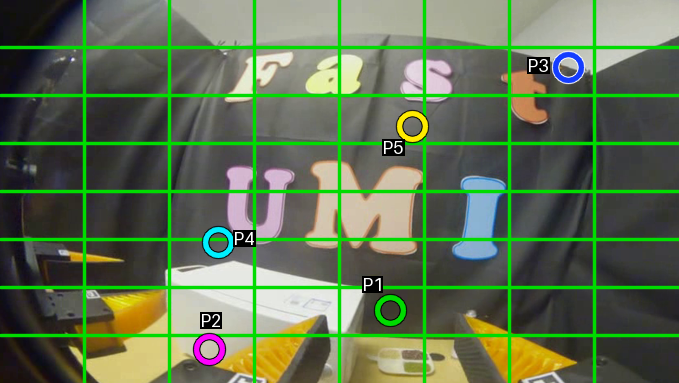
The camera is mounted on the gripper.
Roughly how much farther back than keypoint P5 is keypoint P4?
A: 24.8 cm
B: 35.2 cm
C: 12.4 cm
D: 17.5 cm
C: 12.4 cm
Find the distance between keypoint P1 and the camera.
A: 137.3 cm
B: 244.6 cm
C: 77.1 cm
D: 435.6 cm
C: 77.1 cm
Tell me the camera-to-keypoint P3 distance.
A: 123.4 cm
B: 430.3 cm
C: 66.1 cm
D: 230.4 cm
C: 66.1 cm
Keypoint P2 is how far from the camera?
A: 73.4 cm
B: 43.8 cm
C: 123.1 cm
B: 43.8 cm
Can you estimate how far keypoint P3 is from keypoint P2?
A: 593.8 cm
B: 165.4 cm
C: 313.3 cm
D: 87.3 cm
B: 165.4 cm
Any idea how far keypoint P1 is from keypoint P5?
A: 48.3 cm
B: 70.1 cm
B: 70.1 cm
